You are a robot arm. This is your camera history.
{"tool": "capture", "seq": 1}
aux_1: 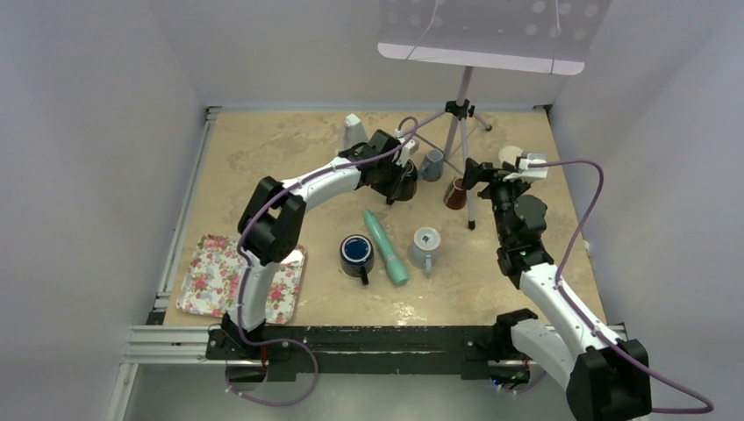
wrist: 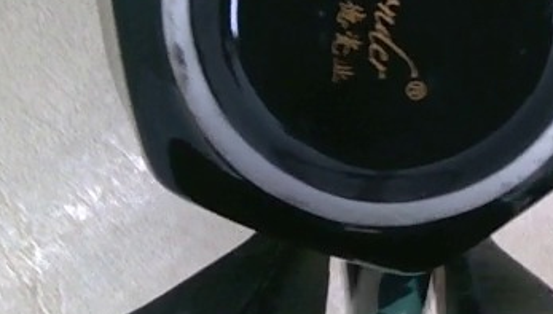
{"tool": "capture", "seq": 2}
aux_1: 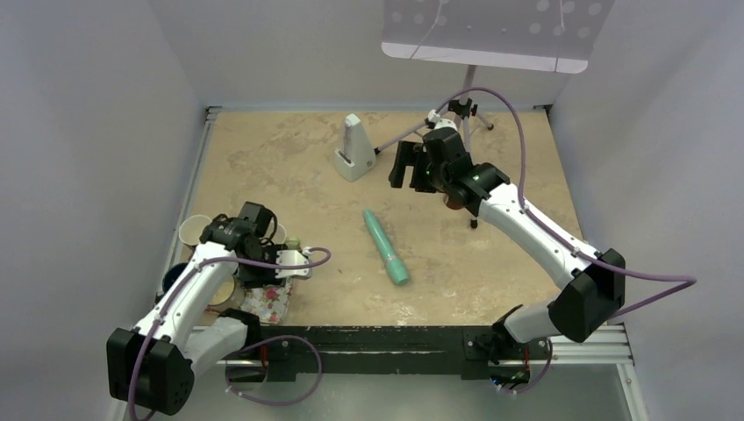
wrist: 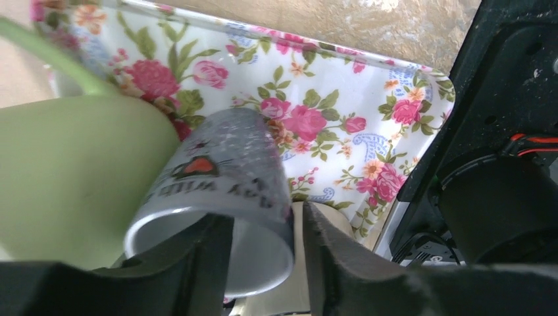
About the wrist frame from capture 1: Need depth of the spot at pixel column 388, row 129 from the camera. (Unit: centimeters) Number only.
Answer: 8.1
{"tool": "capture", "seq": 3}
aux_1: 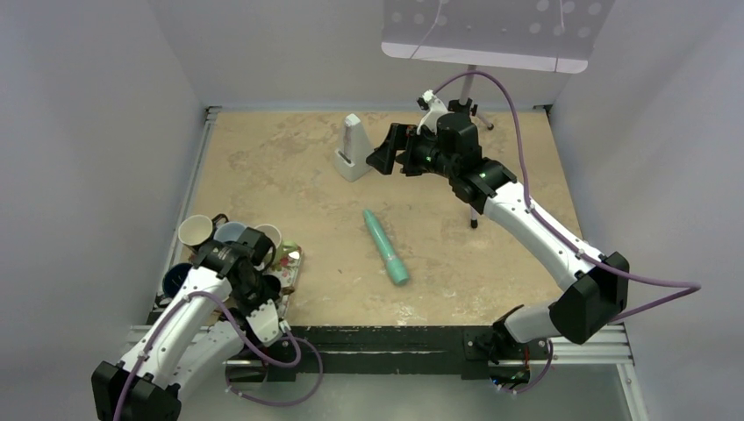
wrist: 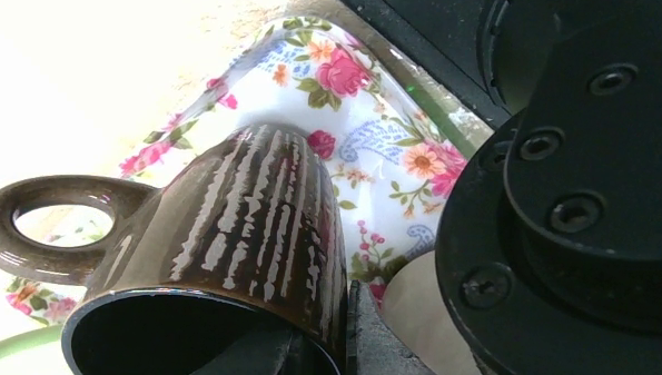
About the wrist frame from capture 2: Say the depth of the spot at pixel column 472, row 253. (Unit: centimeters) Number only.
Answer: 15.9
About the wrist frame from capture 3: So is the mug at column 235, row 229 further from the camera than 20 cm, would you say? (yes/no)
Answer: no
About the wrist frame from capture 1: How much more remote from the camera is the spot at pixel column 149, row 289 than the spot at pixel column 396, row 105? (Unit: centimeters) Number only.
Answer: 12.1
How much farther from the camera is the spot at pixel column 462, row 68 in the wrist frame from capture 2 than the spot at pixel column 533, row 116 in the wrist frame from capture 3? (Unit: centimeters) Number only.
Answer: 8.5
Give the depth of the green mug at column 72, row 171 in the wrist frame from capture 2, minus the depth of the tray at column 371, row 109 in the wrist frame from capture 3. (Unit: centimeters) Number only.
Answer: -7.6
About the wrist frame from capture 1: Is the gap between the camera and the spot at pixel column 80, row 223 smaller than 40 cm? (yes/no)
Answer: yes
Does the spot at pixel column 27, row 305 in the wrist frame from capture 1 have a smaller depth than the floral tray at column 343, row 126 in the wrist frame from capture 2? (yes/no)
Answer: no
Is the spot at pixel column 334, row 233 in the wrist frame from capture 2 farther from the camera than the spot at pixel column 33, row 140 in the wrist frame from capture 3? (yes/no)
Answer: no
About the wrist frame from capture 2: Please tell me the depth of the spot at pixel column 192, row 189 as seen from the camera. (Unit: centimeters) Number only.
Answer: 9.9
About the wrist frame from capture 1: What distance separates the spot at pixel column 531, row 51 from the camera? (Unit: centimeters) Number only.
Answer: 7.6
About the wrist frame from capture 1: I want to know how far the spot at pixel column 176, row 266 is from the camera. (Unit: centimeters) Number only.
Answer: 19.9
